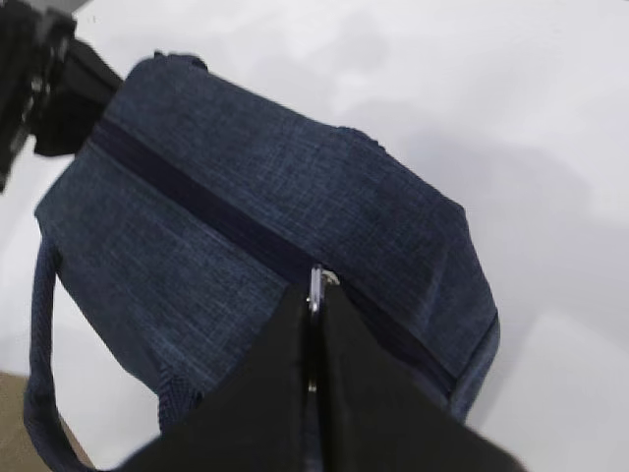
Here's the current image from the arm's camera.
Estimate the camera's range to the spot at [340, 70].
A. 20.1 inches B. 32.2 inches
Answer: A
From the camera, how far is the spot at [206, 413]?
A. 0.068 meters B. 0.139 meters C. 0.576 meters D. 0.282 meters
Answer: A
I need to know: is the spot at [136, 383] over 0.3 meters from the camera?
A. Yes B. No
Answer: A
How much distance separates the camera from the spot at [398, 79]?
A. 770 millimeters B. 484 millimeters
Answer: B
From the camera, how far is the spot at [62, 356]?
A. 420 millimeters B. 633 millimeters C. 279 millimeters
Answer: A
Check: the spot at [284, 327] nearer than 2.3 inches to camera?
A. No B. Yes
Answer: A
